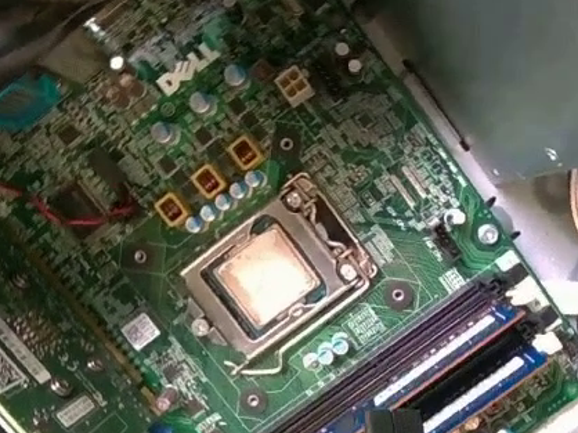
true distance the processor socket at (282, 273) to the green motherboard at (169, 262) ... 4.7 centimeters
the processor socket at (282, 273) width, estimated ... 6.8 centimeters
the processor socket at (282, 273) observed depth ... 21.8 centimeters
